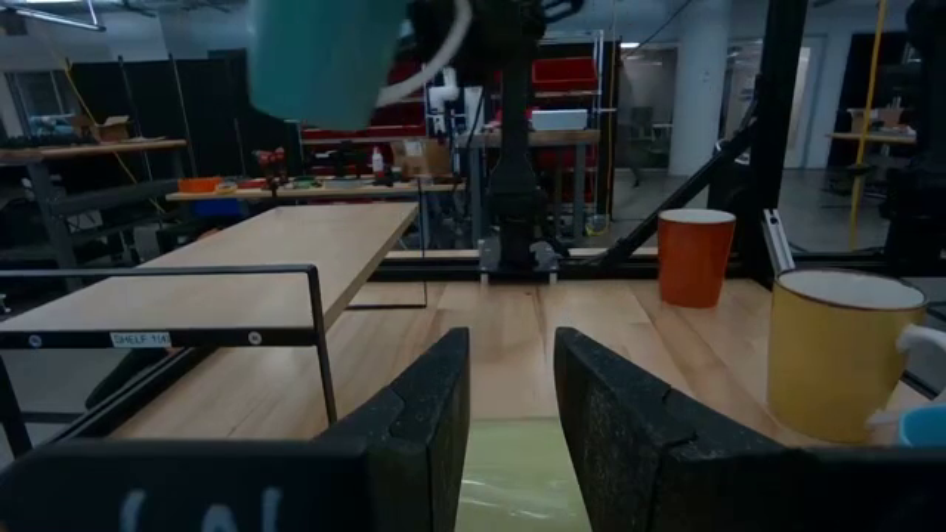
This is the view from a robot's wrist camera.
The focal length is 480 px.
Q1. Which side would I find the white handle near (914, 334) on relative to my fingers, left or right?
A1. right

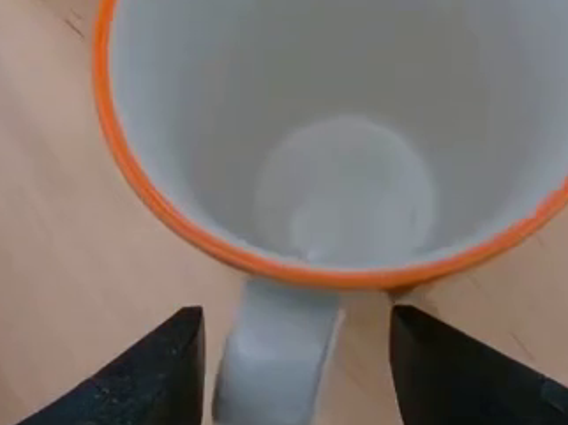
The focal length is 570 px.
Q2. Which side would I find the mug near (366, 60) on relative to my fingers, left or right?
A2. right

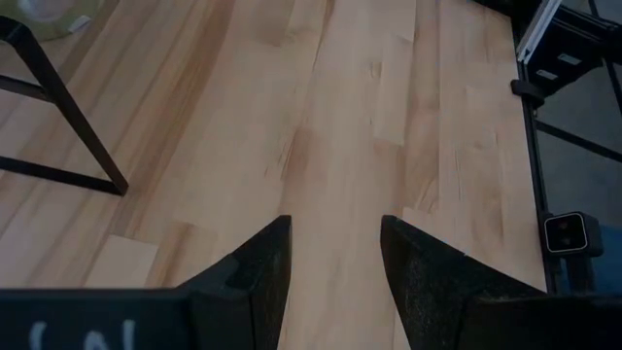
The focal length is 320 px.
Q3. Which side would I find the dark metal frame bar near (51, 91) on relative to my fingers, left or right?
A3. left

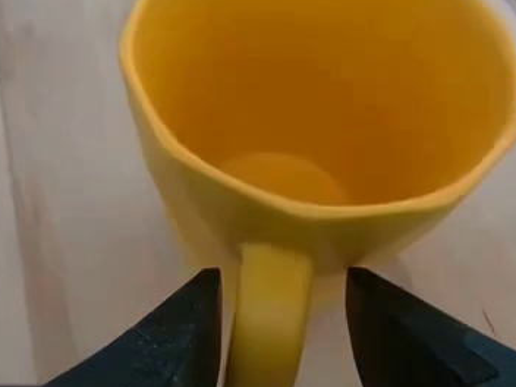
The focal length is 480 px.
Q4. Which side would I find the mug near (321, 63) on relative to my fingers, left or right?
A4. right

